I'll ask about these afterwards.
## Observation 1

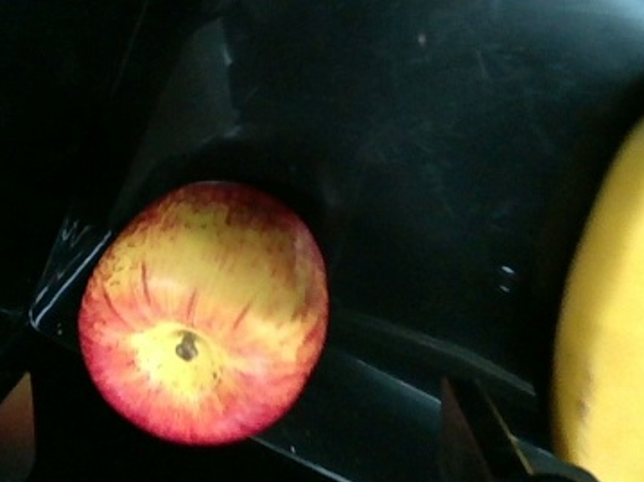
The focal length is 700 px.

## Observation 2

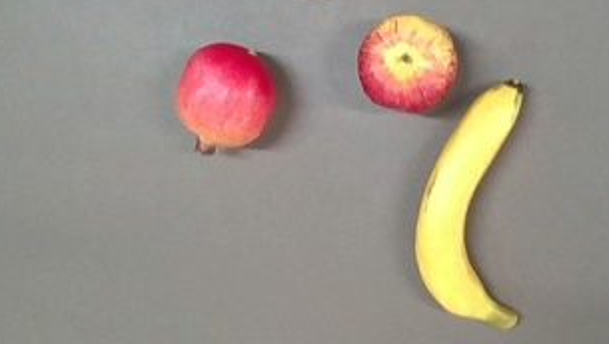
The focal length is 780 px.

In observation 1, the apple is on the left.
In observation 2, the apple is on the right.
